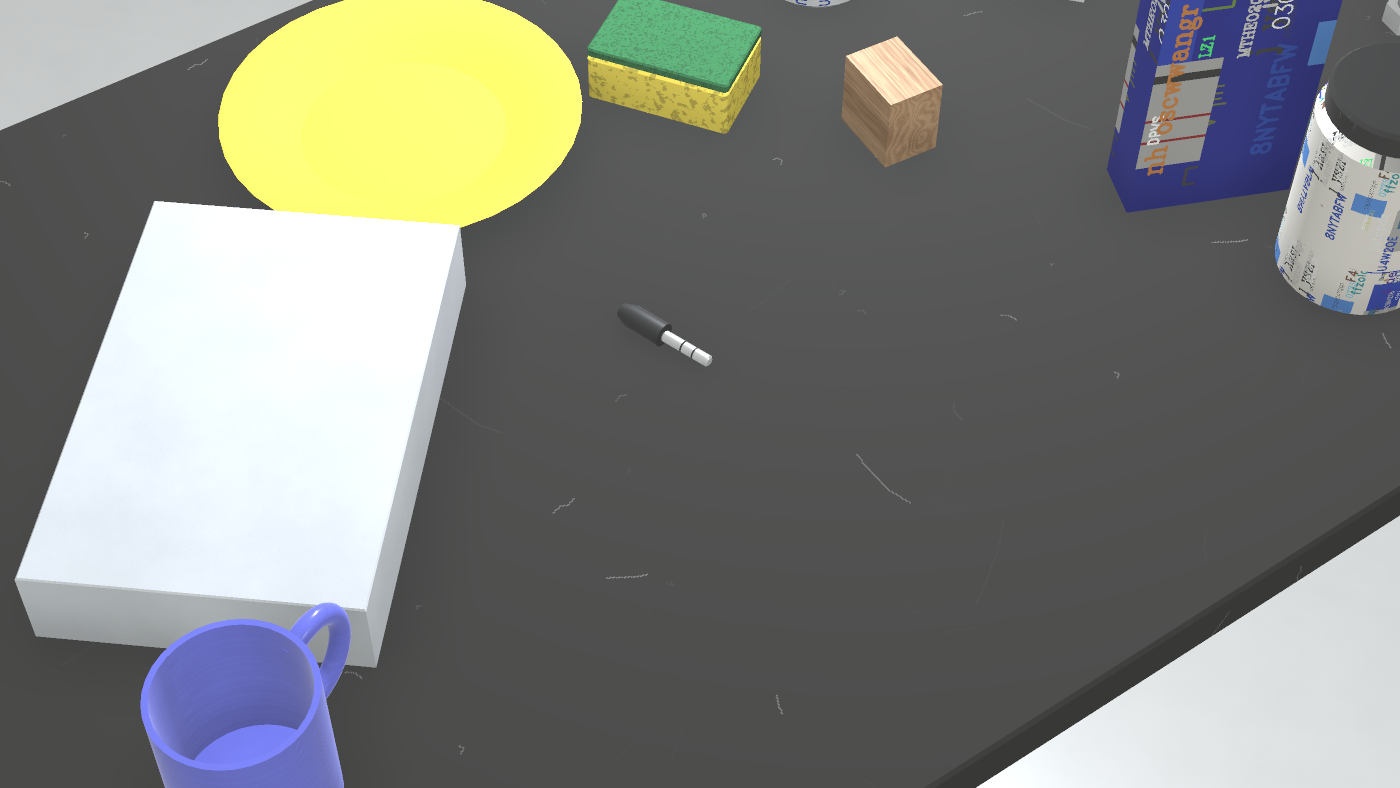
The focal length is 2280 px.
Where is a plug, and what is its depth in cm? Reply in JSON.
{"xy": [658, 332], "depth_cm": 118.3}
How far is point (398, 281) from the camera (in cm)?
115.8
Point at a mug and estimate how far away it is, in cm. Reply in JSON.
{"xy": [247, 704], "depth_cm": 102.3}
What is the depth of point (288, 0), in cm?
256.5
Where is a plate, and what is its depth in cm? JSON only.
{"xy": [401, 111], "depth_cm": 130.3}
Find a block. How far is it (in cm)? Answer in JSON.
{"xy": [891, 101], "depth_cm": 124.7}
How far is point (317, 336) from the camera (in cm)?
113.3
